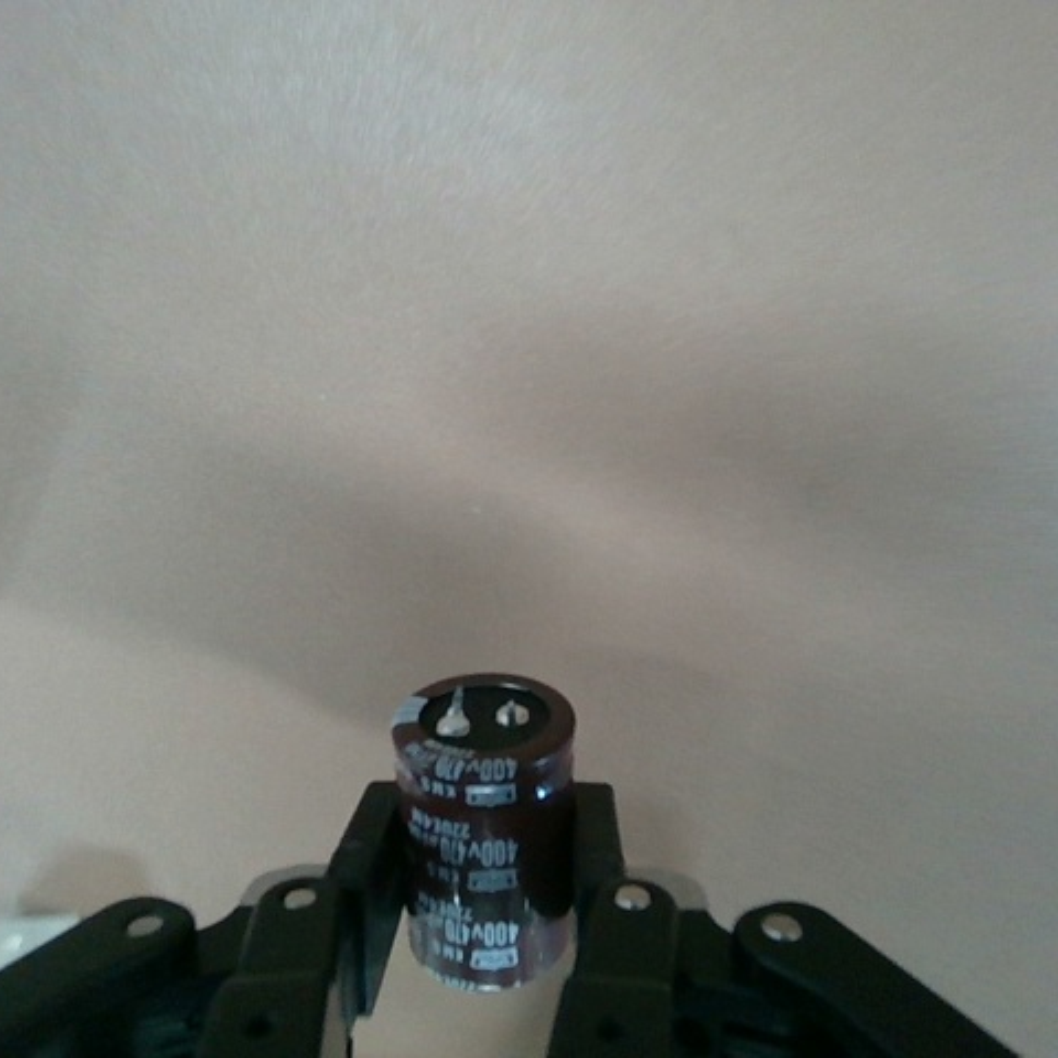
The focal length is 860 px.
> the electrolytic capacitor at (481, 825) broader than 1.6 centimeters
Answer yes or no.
Yes
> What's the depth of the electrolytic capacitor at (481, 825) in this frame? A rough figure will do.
Around 13 centimeters
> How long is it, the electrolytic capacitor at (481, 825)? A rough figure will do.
Around 5 centimeters
